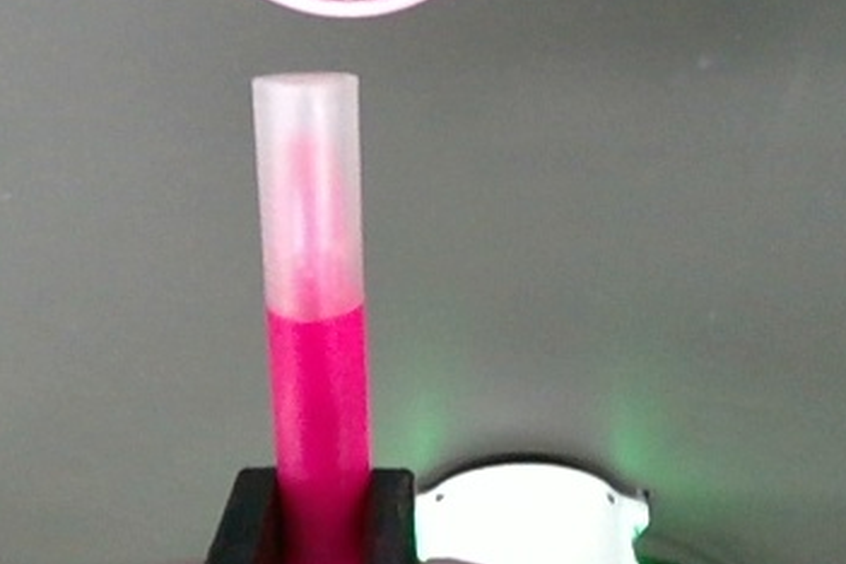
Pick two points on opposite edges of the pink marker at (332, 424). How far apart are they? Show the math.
Real size ≈ 1.4 cm
Endpoints: (276, 428), (367, 423)
Size in pixels = √((367 - 276)² + (428 - 423)²) = 91 px
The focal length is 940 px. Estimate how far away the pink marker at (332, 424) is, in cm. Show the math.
Depth = focal length × real size / size in pixels = 940 × 1.4 / 91 = 14.5 cm
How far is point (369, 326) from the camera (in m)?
0.550
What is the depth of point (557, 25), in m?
0.390
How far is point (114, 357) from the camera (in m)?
0.582
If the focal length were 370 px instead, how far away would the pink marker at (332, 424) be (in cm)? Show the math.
Depth = focal length × real size / size in pixels = 370 × 1.4 / 91 = 5.7 cm
